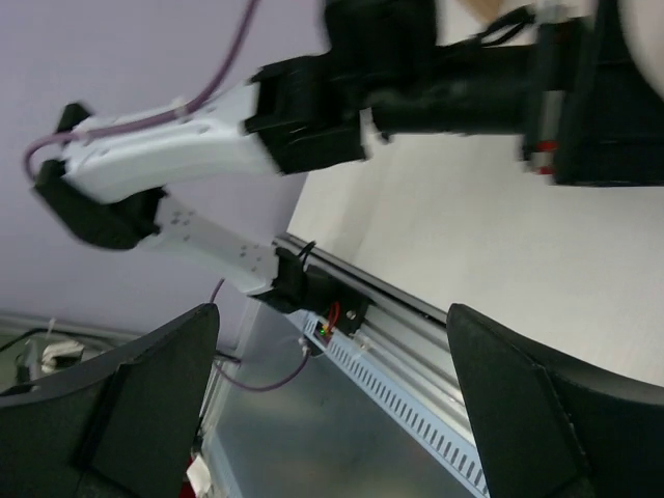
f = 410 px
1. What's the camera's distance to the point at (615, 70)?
20.5 cm
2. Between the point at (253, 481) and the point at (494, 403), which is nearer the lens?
The point at (494, 403)
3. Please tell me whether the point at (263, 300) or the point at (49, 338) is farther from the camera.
The point at (49, 338)
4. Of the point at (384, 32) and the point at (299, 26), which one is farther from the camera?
The point at (299, 26)
